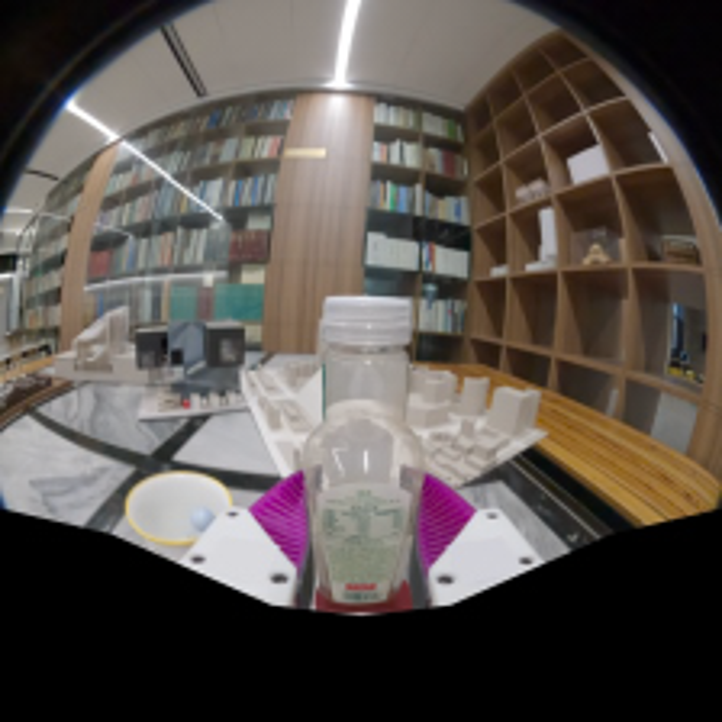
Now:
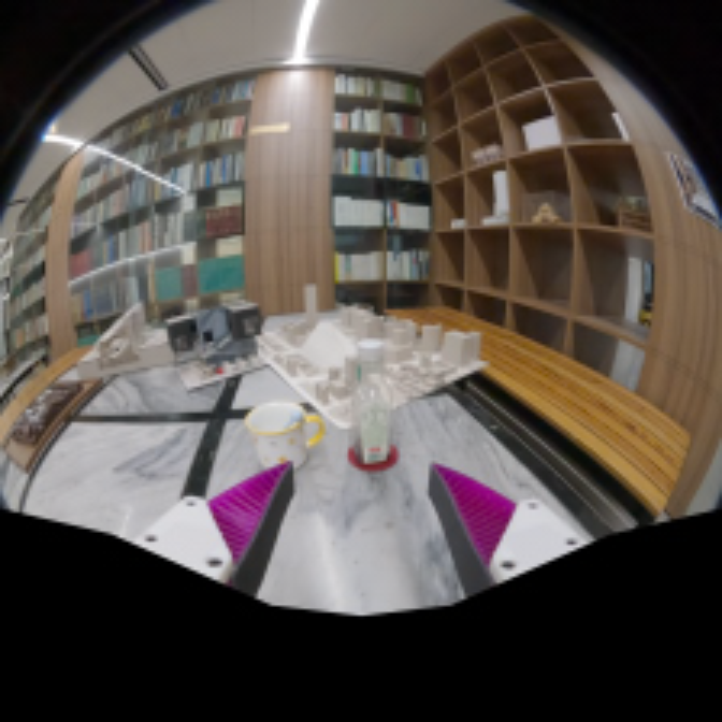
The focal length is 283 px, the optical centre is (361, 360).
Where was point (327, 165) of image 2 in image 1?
[362, 198]
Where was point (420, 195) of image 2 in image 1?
[459, 239]
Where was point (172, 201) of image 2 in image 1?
[197, 217]
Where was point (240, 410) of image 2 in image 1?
[179, 464]
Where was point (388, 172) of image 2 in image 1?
[427, 211]
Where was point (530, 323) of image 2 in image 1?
[572, 384]
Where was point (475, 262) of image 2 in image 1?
[516, 314]
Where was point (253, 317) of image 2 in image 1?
[236, 340]
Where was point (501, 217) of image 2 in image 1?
[547, 261]
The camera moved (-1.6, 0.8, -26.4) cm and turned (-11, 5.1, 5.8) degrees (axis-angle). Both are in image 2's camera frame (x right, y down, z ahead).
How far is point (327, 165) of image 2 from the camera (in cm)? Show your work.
Same point in image 1: (362, 198)
Lens distortion: too large to triangulate
Depth ≈ 200.2 cm
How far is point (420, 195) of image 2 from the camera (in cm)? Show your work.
Same point in image 1: (459, 239)
Lens distortion: too large to triangulate
Depth ≈ 265.1 cm
